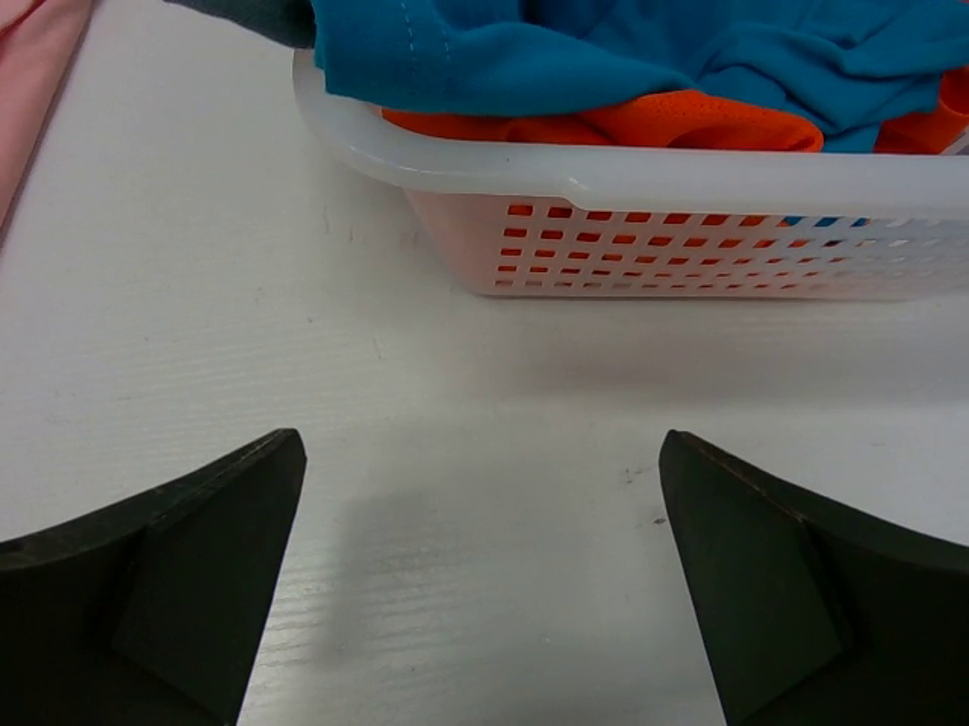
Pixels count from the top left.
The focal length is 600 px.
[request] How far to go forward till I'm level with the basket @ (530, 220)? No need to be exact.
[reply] ~5 cm
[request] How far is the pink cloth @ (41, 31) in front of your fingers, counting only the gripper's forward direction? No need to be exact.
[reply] ~22 cm
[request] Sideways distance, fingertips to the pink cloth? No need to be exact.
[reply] 21 cm to the left
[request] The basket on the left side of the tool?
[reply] No
